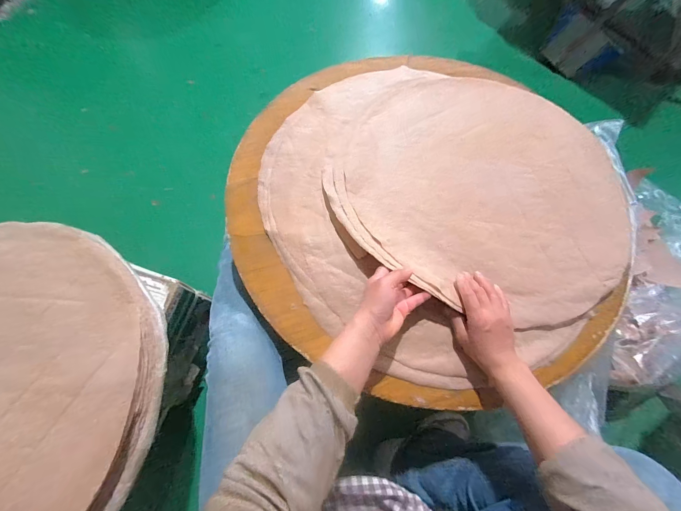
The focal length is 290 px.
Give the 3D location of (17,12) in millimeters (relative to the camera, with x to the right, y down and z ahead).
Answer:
(-1252, -943, 1130)

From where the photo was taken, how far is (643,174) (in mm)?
864

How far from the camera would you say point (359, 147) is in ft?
1.852

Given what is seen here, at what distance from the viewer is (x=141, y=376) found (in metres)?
0.438

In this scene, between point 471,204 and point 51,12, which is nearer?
point 471,204

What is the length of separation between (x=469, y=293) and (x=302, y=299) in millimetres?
261

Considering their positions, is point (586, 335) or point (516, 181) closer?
point (586, 335)

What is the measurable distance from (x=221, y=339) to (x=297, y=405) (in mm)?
193

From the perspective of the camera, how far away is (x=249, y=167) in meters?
0.569

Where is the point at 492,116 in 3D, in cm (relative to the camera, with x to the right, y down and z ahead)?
(31.4, -28.7, 60.2)

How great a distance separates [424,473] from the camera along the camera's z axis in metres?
0.552

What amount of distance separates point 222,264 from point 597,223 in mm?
736

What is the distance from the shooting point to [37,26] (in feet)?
3.820

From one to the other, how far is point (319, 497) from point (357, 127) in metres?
0.578

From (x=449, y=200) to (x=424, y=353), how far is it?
27.6 cm

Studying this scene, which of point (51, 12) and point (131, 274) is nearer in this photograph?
point (131, 274)

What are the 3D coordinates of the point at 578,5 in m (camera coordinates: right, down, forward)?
(0.964, -1.016, 1.184)

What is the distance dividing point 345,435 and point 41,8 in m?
1.861

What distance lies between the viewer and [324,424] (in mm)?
299

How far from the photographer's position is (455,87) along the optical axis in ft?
2.079

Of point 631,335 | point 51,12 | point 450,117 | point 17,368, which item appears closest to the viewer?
point 17,368

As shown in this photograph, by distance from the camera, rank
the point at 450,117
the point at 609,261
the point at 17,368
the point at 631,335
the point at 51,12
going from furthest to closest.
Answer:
1. the point at 51,12
2. the point at 631,335
3. the point at 450,117
4. the point at 609,261
5. the point at 17,368

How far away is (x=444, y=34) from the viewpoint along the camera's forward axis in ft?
4.313
